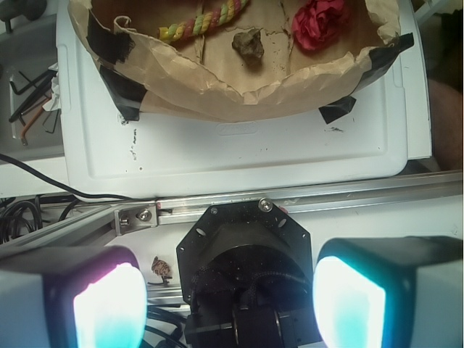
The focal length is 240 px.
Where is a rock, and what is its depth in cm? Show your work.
Pixel: (249, 43)
Edge pixels: (234, 48), (261, 42)
Span in the image = √((261 - 234)² + (48 - 42)²) = 28 px
Physical span ≈ 3.1 cm
Depth = focal length · physical span / span in the image = 240 · 3.1 / 28 = 26.6 cm
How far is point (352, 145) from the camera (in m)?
0.287
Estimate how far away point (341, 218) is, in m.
0.299
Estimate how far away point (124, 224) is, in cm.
27.0
